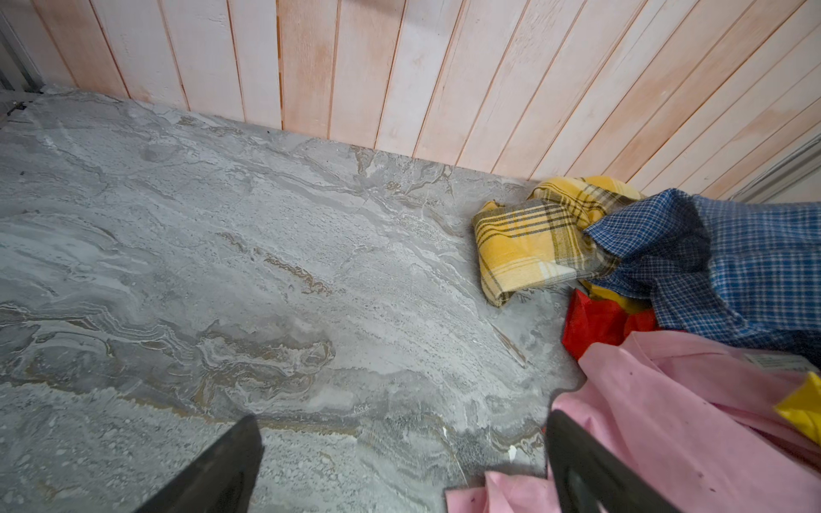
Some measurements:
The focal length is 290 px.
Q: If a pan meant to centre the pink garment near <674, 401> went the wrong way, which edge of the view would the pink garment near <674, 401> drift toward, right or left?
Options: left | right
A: right
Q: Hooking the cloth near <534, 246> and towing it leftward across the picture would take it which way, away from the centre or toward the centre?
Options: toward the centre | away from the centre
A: toward the centre
